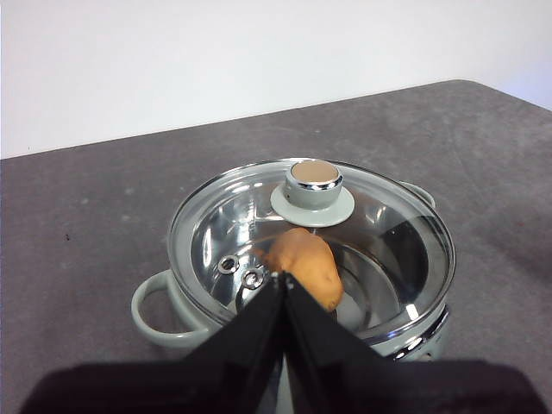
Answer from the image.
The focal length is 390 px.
Between the surface at (x=297, y=388) and the surface at (x=114, y=136), the lens is nearest to the surface at (x=297, y=388).
As the crow flies, the surface at (x=479, y=230) to the surface at (x=90, y=277) is 52 cm.
The extra depth of the surface at (x=479, y=230) over the surface at (x=266, y=297) is 45 cm.
Between the surface at (x=508, y=188) and the surface at (x=114, y=136), the distance is 72 cm.
From the surface at (x=144, y=287) to the surface at (x=297, y=388) it is 23 cm.
Comparing the surface at (x=90, y=277) with the surface at (x=508, y=188), the object at greater depth is the surface at (x=508, y=188).
